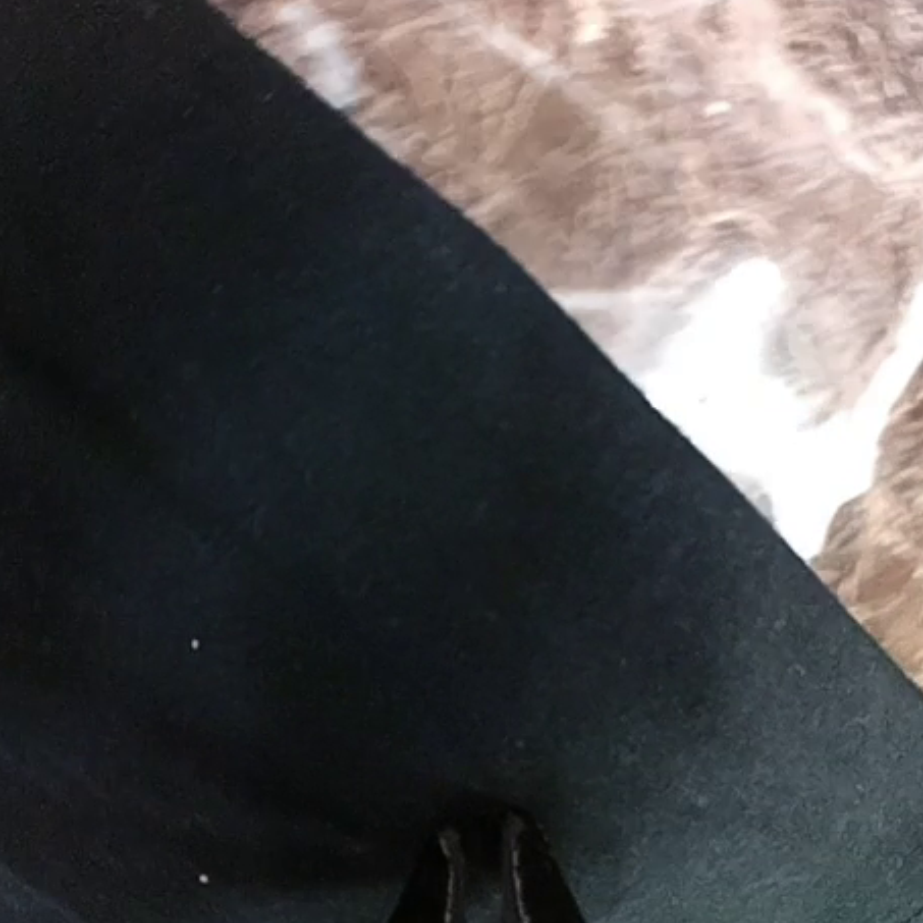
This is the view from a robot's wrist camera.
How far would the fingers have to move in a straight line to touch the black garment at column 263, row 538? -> 56 mm.
